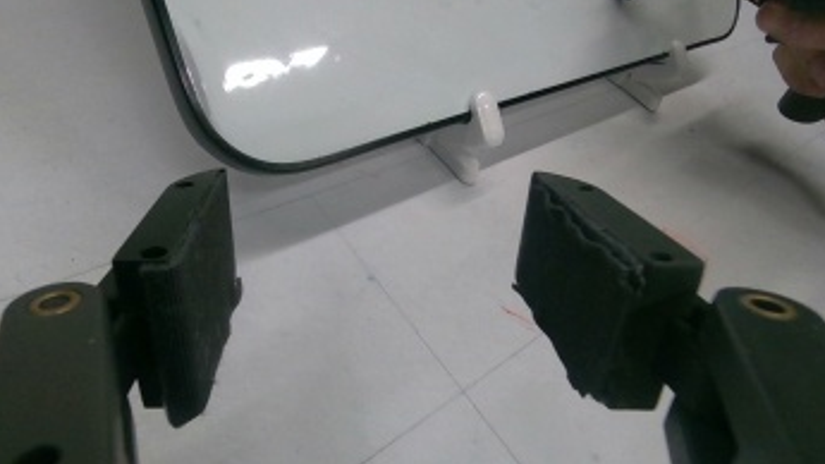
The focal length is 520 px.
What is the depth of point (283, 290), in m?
0.175
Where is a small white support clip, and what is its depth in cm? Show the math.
Position in the image: (457, 144)
Opposite edges: (444, 165), (498, 110)
Apparent span = √((498 − 444)² + (165 − 110)²) = 77 px
Actual span ≈ 3.3 cm
Depth = focal length × actual span / apparent span = 520 × 3.3 / 77 = 22.3 cm
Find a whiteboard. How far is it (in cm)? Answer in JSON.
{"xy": [324, 63], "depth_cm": 17.2}
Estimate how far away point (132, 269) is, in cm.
7.9
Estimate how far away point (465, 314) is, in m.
0.188
